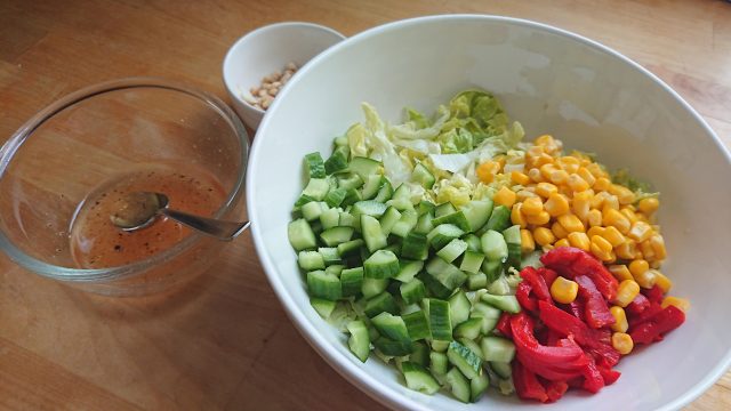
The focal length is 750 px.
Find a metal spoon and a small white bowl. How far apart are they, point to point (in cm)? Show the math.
Metal spoon: at (158, 206), depth ≈ 45.7 cm
Small white bowl: at (271, 58), depth ≈ 54.9 cm
Difference across the image ≈ 12.2 cm
Depth difference = 54.9 - 45.7 = 9.2 cm
Total distance = √(difference across the image² + depth difference²) = √(12.2² + 9.2²) = 15.3 cm
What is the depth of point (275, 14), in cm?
60.0
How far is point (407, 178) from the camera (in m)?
0.456
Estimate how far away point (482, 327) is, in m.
0.383
